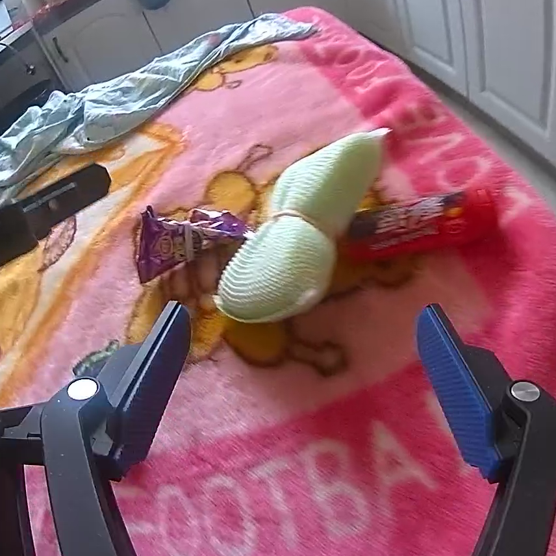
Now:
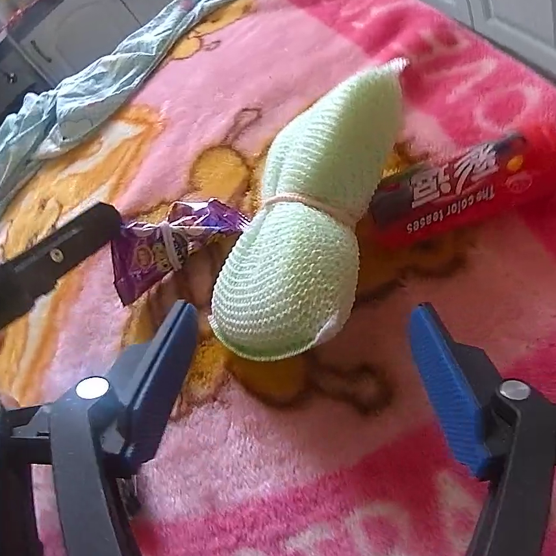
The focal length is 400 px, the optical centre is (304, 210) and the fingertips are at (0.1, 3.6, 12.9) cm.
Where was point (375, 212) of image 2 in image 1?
[350, 234]
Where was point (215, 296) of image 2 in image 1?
[222, 281]
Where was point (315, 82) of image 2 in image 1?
[319, 133]
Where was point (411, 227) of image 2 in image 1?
[373, 247]
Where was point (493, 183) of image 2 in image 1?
[437, 223]
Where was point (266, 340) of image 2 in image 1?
[260, 312]
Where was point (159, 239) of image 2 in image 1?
[181, 233]
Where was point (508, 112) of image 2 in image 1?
[463, 176]
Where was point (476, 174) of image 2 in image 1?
[425, 216]
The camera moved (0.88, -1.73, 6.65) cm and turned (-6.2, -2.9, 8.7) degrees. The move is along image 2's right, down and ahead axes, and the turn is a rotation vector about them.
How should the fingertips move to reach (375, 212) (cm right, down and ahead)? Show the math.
Same point in image 1: (350, 234)
Lens distortion: small
Corrected for the turn = (350, 234) rotated by (6.2, 2.9, -8.7) degrees = (370, 182)
Parallax in y = 182 - 212 = -30 px
Pixels from centre = 182 - 210 = -28 px
Depth = (focal length × move down - pixels from centre × move ahead) / parallax = (400 × (-1.73) - (-28) × 6.65) / (-30) = (-692 - (-186.2)) / (-30) = -505.8 / (-30) = 16.9 cm
Right of the camera = (x - centre x) × depth / focal length = (375 - 304) × 16.9 / 400 = 3.0 cm
Down from the camera = (y - centre y) × depth / focal length = (212 - 210) × 16.9 / 400 = 0.1 cm
From the fingertips = (right, down, depth) - fingertips = (3.0, 0.1, 16.9) - (0.1, 3.6, 12.9) = (2.9, -3.5, 4.0) cm
If I closed now, would that point be between the fingertips? no
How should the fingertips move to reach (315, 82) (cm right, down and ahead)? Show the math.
Same point in image 1: (319, 133)
Lens distortion: small
Corrected for the turn = (319, 133) rotated by (6.2, 2.9, -8.7) degrees = (324, 84)
Parallax in x = 324 - 315 = 9 px, too small to triangulate
Estimated depth ≈ 27.9 cm
Right of the camera ≈ 0.8 cm
Down from the camera ≈ -9.3 cm
From the fingertips = (right, down, depth) - fingertips = (0.8, -9.3, 27.9) - (0.1, 3.6, 12.9) = (0.7, -12.9, 15.0) cm
If I closed now, would that point be between the fingertips? no
